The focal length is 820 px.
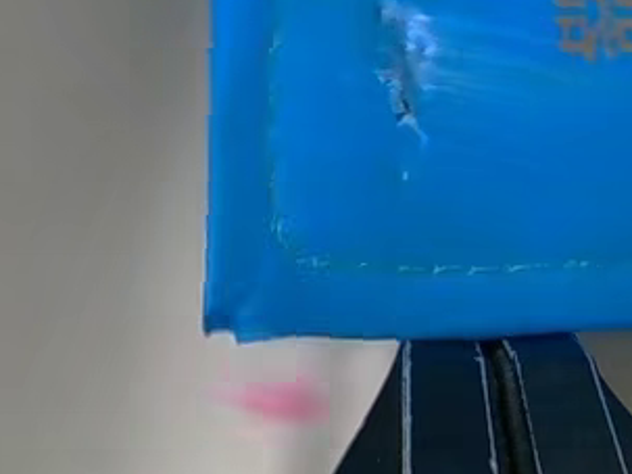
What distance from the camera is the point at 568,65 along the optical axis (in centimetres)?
8.7

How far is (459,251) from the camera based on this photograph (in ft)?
0.27

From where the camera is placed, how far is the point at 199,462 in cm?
10.3

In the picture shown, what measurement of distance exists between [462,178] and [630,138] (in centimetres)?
1.9

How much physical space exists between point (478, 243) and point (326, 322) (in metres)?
0.02

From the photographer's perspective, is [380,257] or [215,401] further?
[215,401]

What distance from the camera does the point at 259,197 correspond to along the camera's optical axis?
0.09 metres

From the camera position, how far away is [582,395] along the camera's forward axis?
7.5cm

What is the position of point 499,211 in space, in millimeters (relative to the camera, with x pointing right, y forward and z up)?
(19, 83, 2)

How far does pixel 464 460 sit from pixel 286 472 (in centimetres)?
4.2

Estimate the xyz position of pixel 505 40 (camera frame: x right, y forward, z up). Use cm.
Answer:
(2.0, 8.7, 2.1)

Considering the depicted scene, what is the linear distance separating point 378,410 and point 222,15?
4.6cm

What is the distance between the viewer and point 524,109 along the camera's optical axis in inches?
3.37

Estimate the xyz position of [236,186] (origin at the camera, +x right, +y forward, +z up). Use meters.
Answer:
(-0.008, 0.086, 0.005)

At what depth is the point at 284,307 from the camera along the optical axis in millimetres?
82

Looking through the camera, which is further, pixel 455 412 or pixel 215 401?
pixel 215 401

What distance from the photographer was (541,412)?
71mm

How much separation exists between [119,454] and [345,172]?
0.05 metres

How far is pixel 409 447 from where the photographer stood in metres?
0.07

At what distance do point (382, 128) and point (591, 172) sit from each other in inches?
0.88
